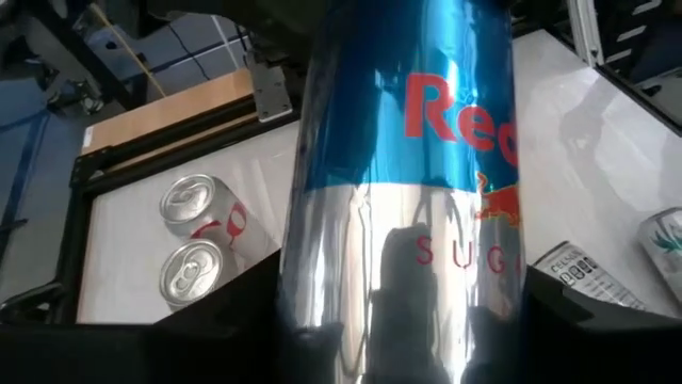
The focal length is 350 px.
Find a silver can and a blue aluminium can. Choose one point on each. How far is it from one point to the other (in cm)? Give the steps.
Silver can: at (659, 234), depth ≈ 29.9 cm
Blue aluminium can: at (403, 265), depth ≈ 6.0 cm
Gap across the image ≈ 26.7 cm
Depth gap = 29.9 - 6.0 = 23.9 cm
Total distance = √(gap across the image² + depth gap²) = √(26.7² + 23.9²) = 35.8 cm
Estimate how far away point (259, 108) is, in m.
0.51
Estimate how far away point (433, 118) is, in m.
0.07
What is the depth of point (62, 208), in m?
1.76
